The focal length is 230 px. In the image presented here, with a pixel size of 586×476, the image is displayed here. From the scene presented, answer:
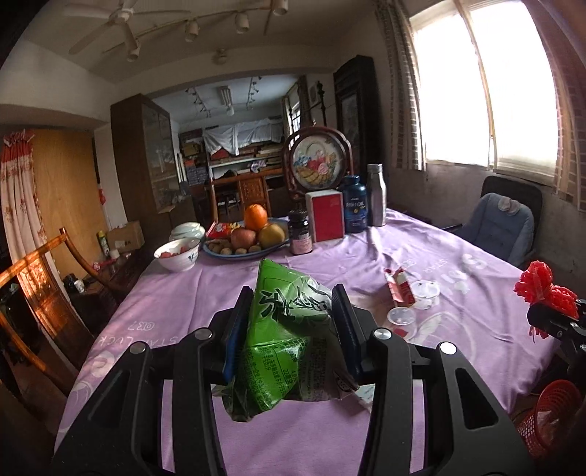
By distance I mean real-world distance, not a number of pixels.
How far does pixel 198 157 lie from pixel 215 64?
8.641 ft

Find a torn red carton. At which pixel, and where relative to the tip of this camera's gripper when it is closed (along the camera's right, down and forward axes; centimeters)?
[399, 289], offset (18.5, 5.8, 22.7)

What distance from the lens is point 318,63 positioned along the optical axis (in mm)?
2044

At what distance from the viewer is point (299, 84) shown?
10.464ft

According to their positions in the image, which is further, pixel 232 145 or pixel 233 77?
pixel 232 145

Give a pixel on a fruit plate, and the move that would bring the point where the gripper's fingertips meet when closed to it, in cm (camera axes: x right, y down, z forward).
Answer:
[249,243], offset (-12.5, -1.4, 50.4)

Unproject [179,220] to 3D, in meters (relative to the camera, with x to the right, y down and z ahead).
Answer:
(-1.355, -0.178, 2.452)

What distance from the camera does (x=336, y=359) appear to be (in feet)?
0.289

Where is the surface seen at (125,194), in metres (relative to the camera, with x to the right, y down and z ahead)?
(-1.796, -0.438, 1.901)

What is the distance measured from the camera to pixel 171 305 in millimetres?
414

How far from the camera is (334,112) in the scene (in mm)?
2255

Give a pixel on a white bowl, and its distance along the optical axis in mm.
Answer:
(177, 254), 543 mm

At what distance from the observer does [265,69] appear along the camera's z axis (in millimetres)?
1986

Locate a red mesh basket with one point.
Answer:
(552, 417)

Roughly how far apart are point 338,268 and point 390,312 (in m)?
0.214

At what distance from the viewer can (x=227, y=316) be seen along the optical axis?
0.297ft

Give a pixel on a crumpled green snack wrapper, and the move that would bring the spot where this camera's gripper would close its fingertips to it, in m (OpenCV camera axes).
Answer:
(289, 340), offset (-0.002, 0.010, -0.042)

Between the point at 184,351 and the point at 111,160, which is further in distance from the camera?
the point at 111,160

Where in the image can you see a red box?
(325,216)

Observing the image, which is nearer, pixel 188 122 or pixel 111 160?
pixel 111 160

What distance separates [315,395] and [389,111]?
1975mm

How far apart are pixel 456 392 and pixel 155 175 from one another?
2797mm

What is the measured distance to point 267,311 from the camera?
0.097m
